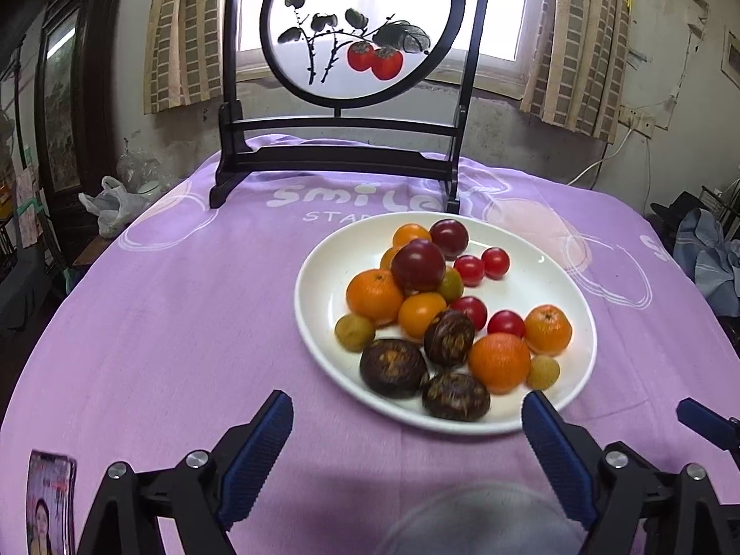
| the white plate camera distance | 31.6 centimeters. |
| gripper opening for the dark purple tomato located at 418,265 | 3.9 centimeters. |
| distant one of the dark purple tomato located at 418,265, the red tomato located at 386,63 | The red tomato. |
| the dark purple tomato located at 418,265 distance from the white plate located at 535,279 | 16.0 centimeters. |
